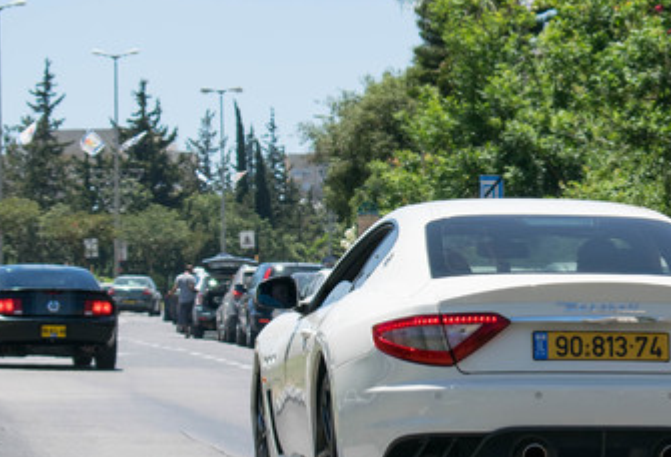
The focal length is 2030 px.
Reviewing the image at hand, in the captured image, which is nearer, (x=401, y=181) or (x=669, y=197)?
(x=669, y=197)

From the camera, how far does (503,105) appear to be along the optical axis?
1721 inches

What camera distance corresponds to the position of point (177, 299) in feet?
172

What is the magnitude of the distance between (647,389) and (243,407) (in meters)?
12.0

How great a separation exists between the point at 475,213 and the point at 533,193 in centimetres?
3452

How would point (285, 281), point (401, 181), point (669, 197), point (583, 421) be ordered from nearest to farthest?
1. point (583, 421)
2. point (285, 281)
3. point (669, 197)
4. point (401, 181)

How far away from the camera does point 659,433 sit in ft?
26.8

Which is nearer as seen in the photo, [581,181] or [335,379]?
[335,379]

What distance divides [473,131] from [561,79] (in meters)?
3.68

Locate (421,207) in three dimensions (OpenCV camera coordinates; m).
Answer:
(0.40, -0.10, 9.35)

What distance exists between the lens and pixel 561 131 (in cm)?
4221

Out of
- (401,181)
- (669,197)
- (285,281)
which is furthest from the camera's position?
(401,181)

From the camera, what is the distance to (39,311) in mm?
27691

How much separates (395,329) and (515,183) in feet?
114

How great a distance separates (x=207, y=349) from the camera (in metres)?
37.7

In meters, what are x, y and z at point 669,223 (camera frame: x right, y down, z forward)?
(1.50, -0.02, 9.12)

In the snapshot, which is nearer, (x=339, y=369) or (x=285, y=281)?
(x=339, y=369)

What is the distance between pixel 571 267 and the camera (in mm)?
8882

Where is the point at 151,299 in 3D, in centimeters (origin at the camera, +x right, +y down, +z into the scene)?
(-662, 255, 7325)

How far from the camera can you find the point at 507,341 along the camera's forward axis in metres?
8.18

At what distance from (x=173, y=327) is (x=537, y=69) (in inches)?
671

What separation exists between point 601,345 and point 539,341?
25 cm

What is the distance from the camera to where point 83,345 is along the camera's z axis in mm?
27959
